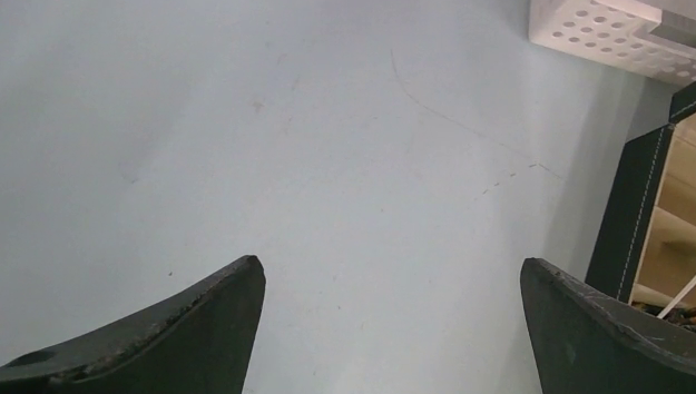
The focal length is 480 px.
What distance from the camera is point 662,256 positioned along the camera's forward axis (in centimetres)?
35.4

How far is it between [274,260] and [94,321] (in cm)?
11.0

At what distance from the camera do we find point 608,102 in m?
0.38

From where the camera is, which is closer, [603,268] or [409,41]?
[603,268]

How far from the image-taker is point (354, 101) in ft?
1.14

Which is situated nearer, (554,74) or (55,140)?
(55,140)

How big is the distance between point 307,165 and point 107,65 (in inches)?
5.63

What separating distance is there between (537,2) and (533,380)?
285 mm

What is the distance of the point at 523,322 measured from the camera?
0.33 metres

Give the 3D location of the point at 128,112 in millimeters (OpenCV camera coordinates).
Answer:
(-140, -54, 324)

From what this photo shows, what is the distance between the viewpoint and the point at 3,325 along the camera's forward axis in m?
0.29

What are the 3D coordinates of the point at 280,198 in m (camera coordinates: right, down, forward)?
(-0.044, 0.001, 0.326)

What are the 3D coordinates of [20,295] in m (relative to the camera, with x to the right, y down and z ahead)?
(-0.189, 0.058, 0.293)

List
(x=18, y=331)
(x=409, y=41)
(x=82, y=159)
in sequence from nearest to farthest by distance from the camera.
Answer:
(x=18, y=331)
(x=82, y=159)
(x=409, y=41)

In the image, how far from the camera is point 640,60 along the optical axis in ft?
1.20

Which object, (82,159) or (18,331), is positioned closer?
(18,331)

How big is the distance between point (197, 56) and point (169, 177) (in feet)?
0.28

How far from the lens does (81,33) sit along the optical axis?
32.9 cm

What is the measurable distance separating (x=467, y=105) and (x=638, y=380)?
30.7cm

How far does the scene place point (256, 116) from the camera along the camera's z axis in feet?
1.10

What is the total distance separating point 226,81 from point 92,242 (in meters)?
0.13

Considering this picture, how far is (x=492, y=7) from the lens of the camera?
0.38 meters

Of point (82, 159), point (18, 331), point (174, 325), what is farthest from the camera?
point (82, 159)
